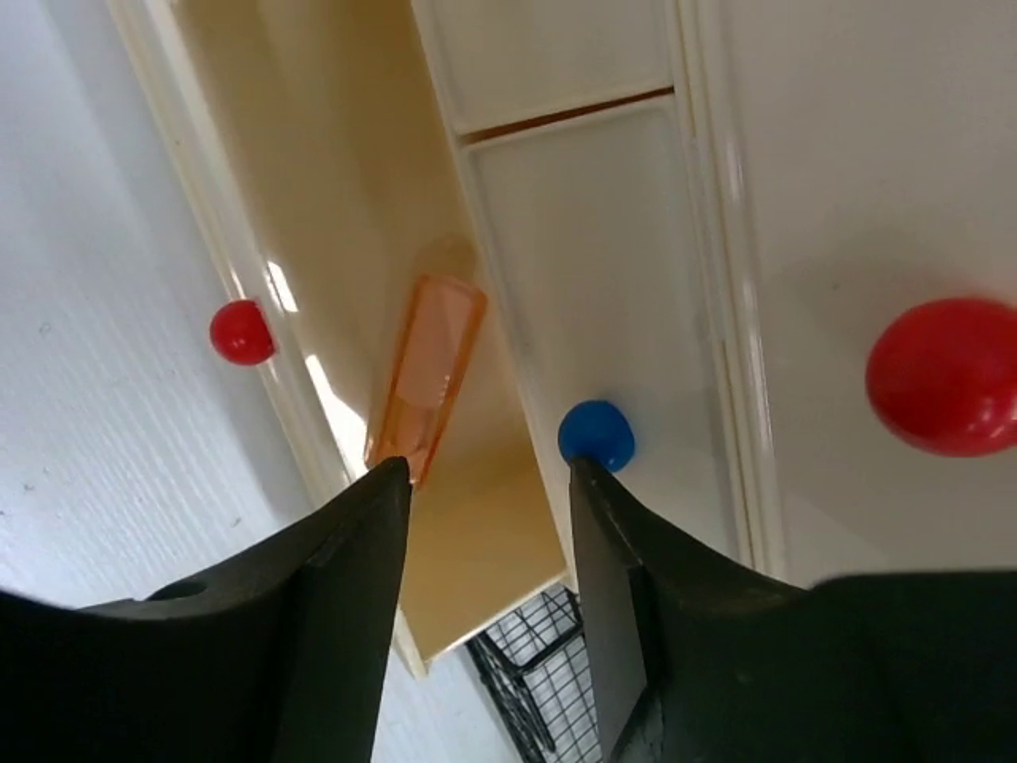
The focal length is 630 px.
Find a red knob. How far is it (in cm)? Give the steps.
Location: (941, 374)
Opposite edges: (941, 301), (941, 453)
Size in pixels = 453 − 301 = 152 px
True size ≈ 1.8 cm
Distance from the camera = focal length × true size ÷ size in pixels = 630 × 1.8 ÷ 152 = 7.5 cm
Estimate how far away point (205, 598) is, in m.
0.069
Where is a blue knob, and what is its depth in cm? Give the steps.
Location: (595, 429)
Opposite edges: (559, 425), (632, 441)
Size in pixels = √((632 − 559)² + (441 − 425)²) = 75 px
True size ≈ 1.8 cm
Distance from the camera = focal length × true size ÷ size in pixels = 630 × 1.8 ÷ 75 = 15.1 cm
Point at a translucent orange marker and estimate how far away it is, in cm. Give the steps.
Location: (447, 305)
Opposite edges: (394, 367), (459, 389)
Size in pixels = √((459 − 394)² + (389 − 367)²) = 69 px
True size ≈ 2.7 cm
Distance from the camera = focal length × true size ÷ size in pixels = 630 × 2.7 ÷ 69 = 24.7 cm
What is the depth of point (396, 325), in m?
0.246
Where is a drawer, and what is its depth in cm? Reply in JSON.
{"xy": [510, 62], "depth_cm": 12.7}
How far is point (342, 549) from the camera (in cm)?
9.3
